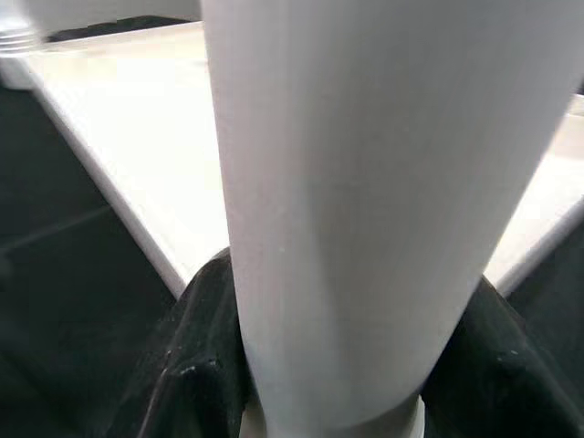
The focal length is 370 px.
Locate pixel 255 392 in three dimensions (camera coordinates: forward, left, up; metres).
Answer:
(0.066, 0.007, -0.032)

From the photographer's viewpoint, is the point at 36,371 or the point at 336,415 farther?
the point at 36,371

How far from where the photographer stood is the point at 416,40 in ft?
0.143

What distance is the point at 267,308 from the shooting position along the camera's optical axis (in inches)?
2.26

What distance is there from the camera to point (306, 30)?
0.147 ft

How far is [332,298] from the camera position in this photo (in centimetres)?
5.2

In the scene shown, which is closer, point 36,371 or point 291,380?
point 291,380

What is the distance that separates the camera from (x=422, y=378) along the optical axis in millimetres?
63

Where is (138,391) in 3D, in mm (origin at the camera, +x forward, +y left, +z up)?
(55, 23, -26)

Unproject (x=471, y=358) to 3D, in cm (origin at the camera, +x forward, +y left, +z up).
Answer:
(5.8, -2.9, -2.3)

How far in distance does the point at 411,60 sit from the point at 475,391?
0.166 ft

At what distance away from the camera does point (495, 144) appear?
50mm

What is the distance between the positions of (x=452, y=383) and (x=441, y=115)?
0.044 meters

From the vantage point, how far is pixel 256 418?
6.7 cm

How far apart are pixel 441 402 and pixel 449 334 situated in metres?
0.013

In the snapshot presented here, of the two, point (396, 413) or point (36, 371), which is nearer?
point (396, 413)

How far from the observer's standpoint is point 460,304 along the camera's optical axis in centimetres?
5.7

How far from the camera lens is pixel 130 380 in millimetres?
56
